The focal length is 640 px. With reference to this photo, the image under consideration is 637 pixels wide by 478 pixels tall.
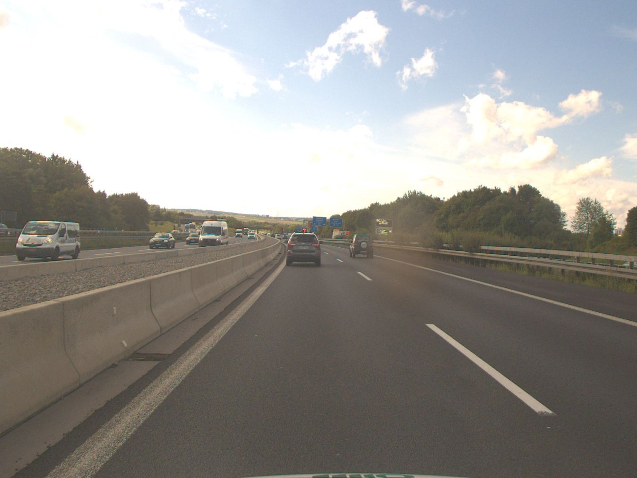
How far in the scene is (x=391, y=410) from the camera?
579cm

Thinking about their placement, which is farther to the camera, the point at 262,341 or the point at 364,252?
the point at 364,252

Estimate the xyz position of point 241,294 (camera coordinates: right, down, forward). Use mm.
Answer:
(-2100, 1436, 17496)

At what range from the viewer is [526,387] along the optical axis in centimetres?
668

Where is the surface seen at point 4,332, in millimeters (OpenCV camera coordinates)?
(-2594, 732, 5358)

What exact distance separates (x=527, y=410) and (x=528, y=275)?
858 inches

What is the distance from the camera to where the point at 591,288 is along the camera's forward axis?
2012 cm

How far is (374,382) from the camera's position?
6872mm

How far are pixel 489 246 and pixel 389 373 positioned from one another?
3135 centimetres

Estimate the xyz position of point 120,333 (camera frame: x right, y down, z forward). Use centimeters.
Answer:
(-256, 116, 834)

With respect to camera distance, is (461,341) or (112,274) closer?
(461,341)

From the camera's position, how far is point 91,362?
707cm

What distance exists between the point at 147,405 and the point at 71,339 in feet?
4.83

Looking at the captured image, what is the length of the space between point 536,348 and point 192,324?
587 cm

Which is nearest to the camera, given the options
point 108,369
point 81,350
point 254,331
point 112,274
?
point 81,350

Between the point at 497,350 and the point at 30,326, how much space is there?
5.98m

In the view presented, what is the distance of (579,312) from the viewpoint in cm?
1352

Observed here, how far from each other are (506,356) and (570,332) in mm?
2798

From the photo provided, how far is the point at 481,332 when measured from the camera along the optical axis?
1057 cm

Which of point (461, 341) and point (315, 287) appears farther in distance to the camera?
point (315, 287)

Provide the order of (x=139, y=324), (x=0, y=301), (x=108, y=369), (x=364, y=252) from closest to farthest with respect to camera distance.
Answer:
(x=108, y=369) → (x=0, y=301) → (x=139, y=324) → (x=364, y=252)

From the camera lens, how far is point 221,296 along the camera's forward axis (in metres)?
16.6

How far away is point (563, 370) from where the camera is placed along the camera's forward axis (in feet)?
24.9
